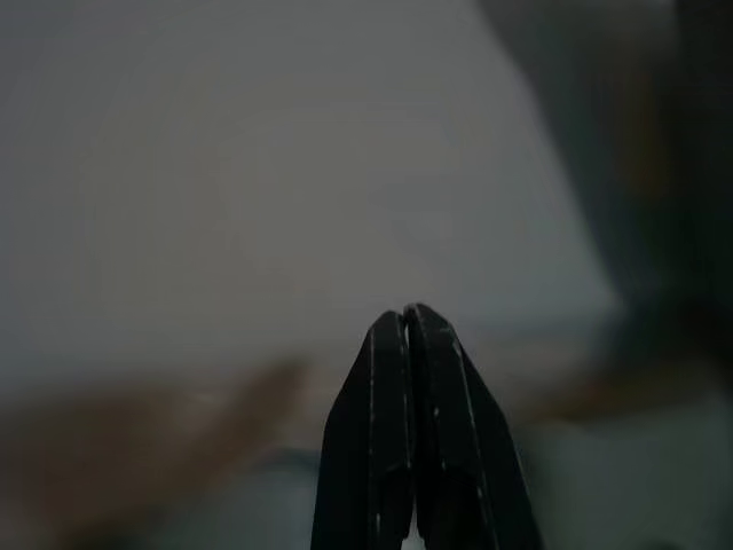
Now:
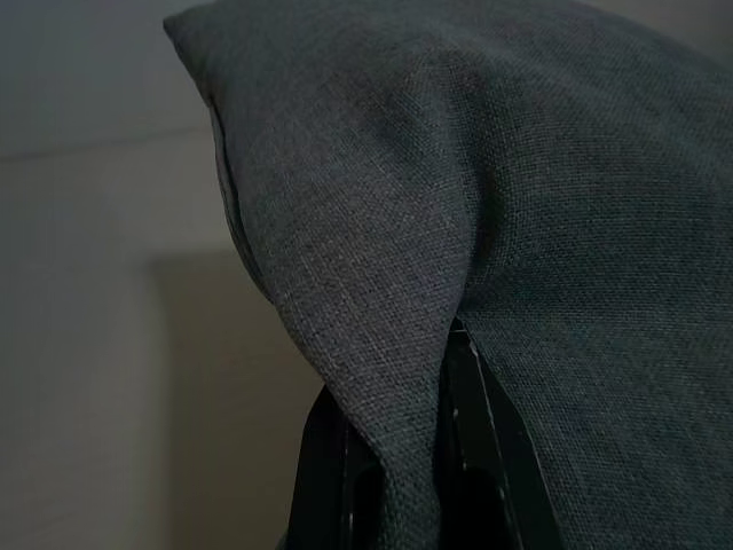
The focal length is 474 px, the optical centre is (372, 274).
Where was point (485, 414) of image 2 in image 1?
on the gripper
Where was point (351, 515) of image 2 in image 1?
on the gripper
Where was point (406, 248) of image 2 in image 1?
out of view
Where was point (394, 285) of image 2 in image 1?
out of view
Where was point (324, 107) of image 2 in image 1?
out of view
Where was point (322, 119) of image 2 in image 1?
out of view
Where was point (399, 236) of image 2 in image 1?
out of view
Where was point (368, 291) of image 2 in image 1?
out of view
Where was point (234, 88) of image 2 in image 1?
out of view
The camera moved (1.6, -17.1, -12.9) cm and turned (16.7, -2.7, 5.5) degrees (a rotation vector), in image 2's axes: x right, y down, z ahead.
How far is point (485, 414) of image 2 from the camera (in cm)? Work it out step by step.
Same point in image 1: it moves with the camera, so can't triangulate
Depth ≈ 7.1 cm
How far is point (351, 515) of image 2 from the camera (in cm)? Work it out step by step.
Same point in image 1: it moves with the camera, so can't triangulate
Depth ≈ 5.9 cm
